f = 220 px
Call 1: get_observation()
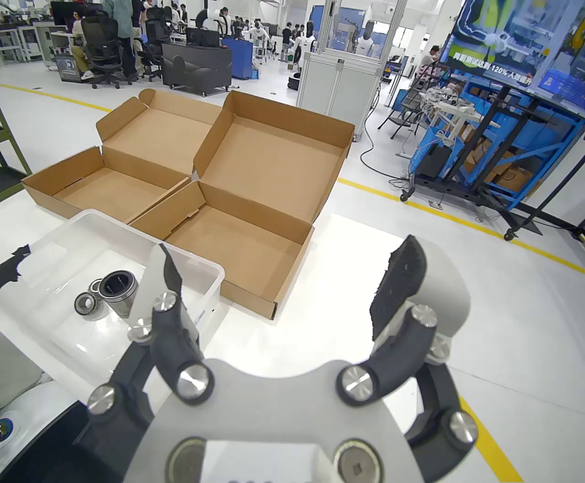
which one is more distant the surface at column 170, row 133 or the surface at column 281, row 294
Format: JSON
{"result": "surface at column 170, row 133"}

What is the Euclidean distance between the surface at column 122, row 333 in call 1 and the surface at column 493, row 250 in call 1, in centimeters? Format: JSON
{"result_cm": 226.0}

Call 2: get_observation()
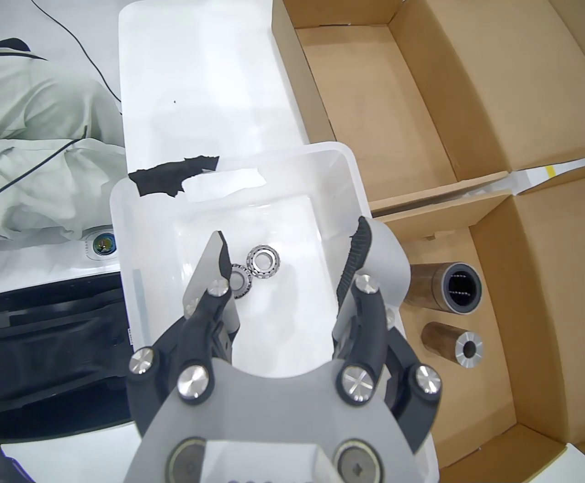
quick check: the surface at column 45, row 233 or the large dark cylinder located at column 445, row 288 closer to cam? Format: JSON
{"result": "large dark cylinder located at column 445, row 288"}

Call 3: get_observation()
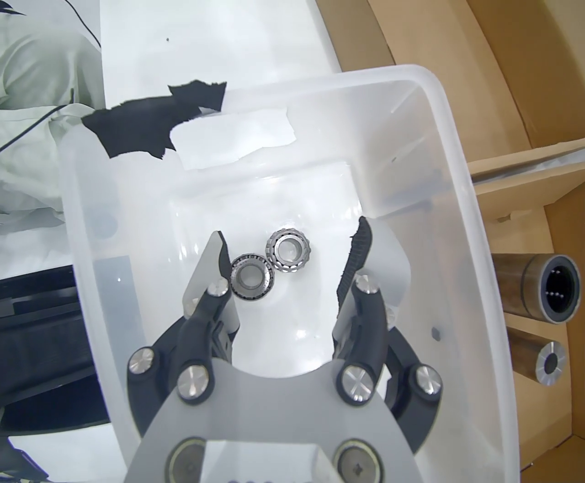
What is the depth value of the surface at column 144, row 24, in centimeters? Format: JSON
{"result_cm": 20.2}

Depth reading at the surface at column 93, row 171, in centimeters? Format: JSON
{"result_cm": 10.8}

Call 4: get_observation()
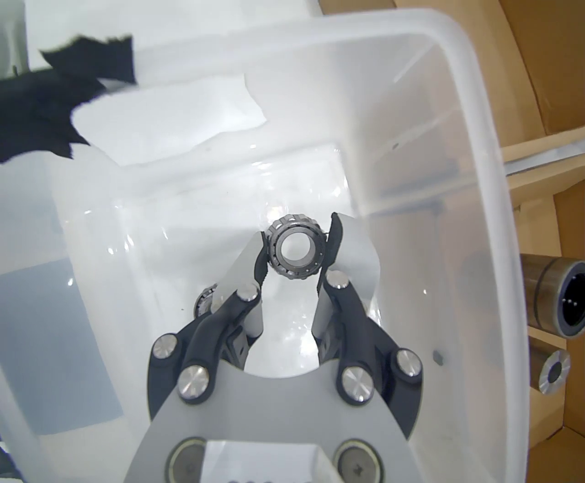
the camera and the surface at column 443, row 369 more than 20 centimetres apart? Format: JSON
{"result": false}

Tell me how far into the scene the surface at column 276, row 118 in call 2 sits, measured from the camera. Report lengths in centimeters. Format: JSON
{"result_cm": 28.9}

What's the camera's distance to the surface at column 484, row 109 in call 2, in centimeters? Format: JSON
{"result_cm": 25.0}

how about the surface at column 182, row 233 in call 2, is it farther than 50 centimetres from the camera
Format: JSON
{"result": false}

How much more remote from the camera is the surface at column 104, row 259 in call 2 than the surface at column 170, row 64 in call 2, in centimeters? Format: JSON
{"result_cm": 15.1}

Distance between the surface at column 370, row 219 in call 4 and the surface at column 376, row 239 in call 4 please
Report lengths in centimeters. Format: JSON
{"result_cm": 1.6}

